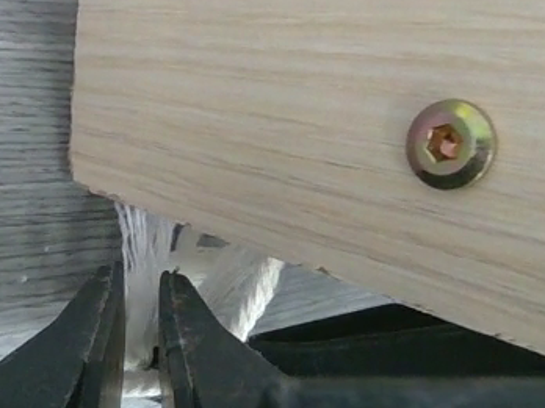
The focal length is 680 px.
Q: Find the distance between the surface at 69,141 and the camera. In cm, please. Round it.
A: Depth: 16 centimetres.
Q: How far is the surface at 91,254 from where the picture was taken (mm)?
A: Estimated at 170 millimetres.
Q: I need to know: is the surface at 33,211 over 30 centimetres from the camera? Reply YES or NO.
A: NO.
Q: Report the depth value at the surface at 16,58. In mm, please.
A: It's about 144 millimetres away.
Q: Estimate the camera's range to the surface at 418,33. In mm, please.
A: 95 millimetres.
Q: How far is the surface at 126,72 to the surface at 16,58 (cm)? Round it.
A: Estimated: 3 centimetres.
